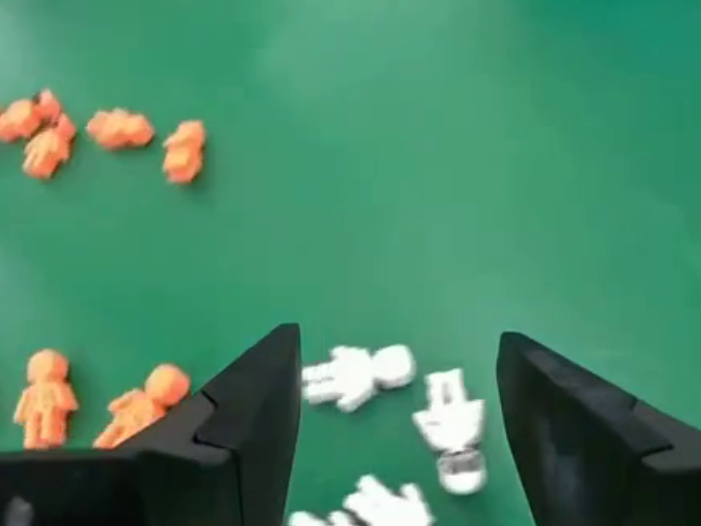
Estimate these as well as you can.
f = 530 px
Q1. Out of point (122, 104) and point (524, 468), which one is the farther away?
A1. point (122, 104)

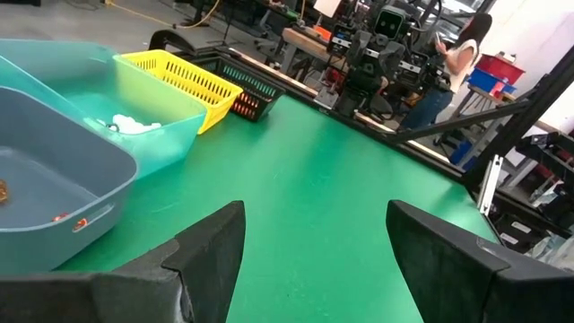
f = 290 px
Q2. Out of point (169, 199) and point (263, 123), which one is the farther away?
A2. point (263, 123)

